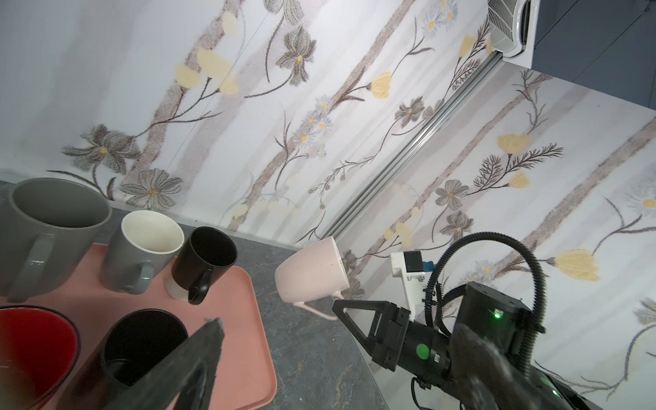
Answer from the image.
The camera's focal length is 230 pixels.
**Tapping the pink mug on its left side as the camera sees it: will that move the pink mug away from the handle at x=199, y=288?**
yes

**Scanning the image from left to right, is the handle passed before the pink mug?**
yes

